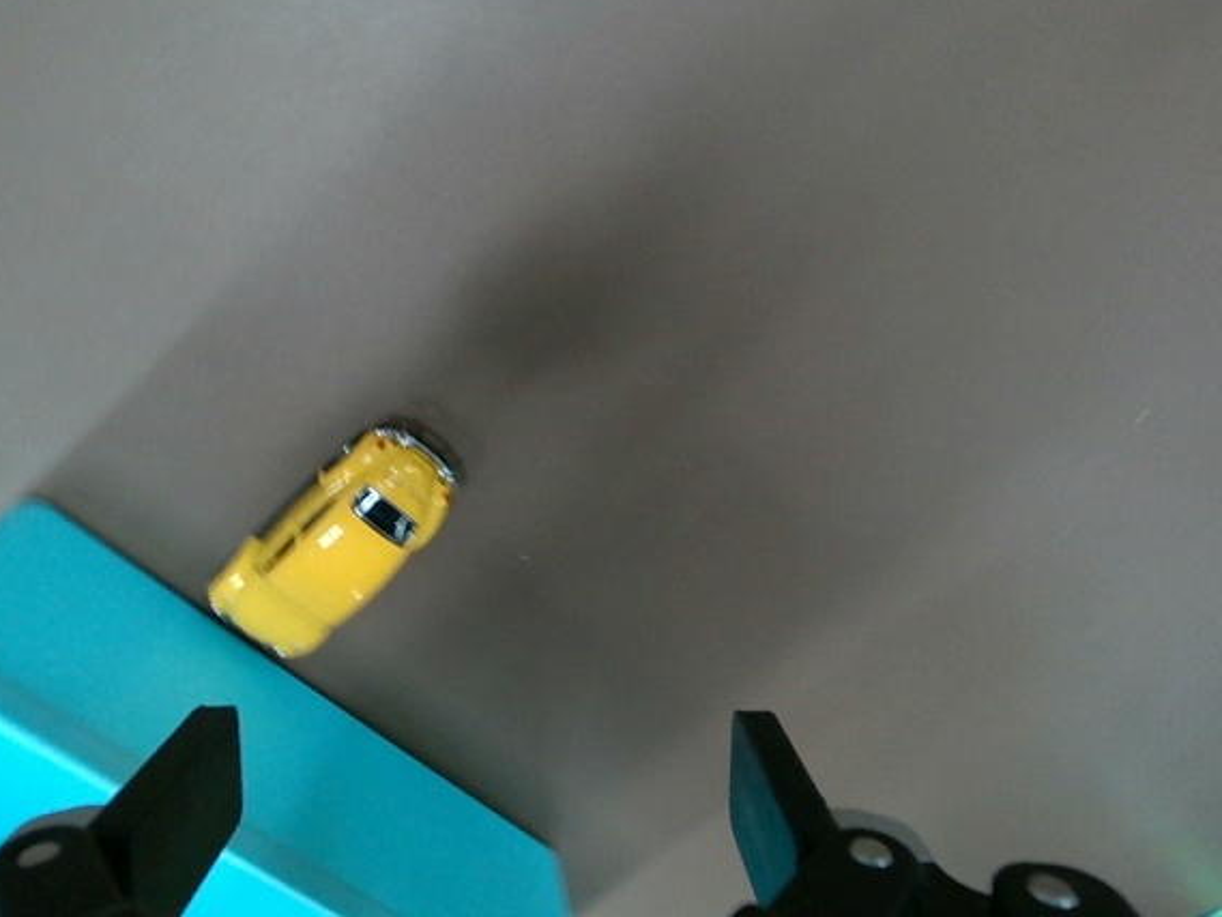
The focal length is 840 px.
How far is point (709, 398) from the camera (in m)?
0.328
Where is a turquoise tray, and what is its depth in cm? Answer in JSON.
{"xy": [106, 735], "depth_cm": 26.3}
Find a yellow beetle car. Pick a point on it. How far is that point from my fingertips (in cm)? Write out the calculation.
Where the fingertips would meet: at (489, 725), depth ~ 16.4 cm
Yellow beetle car: at (336, 546), depth ~ 30.4 cm
Forward = object depth - fingertip depth = 30.4 - 16.4 = 14.0 cm
Right of the fingertips ~ -6.5 cm
Down from the fingertips ~ -1.3 cm
Distance = sqrt(forward**2 + right**2 + down**2) = sqrt(14.0**2 + (-6.5)**2 + (-1.3)**2) = 15.5 cm
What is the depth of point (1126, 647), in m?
0.395
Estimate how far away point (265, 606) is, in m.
0.314
